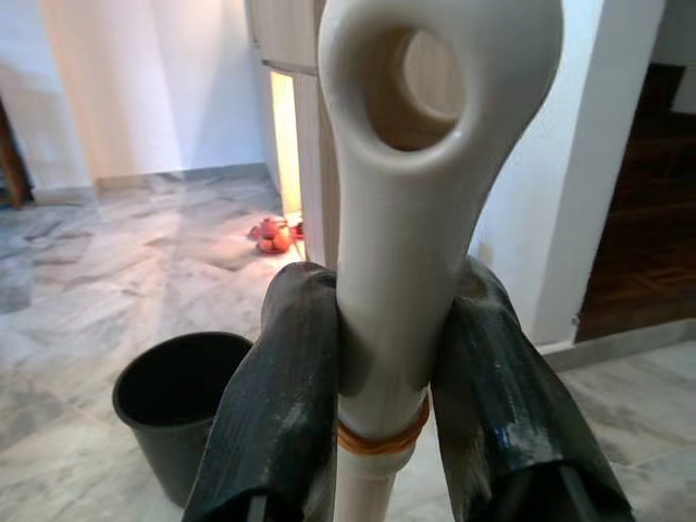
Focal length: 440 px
> please estimate depth for the spot at (92,445)
Use millimetres. Just the number.
1011
> Any idea how far the spot at (347,418) is from the spot at (305,294)? Use millimetres. Just the number.
33
> the spot at (147,463) further from lens than the spot at (347,418)
Write 1 for yes and 0 for no.
1
> Would the spot at (305,294) be more than 38 millimetres from the camera in this shot? Write 1 for yes and 0 for no.
1
> I'd like the distance from the camera to the spot at (401,437). Use millimetres. Just the number.
97
> am i right that the spot at (345,373) is further from camera than the spot at (61,476)
Write 1 for yes and 0 for no.
0
> Please give distance of the spot at (92,445) from the spot at (61,476). Use millimetres. Just the number.
83
> What is the true 3D distance from the spot at (345,373) to the spot at (401,437)? Use millimetres. Just the number.
23
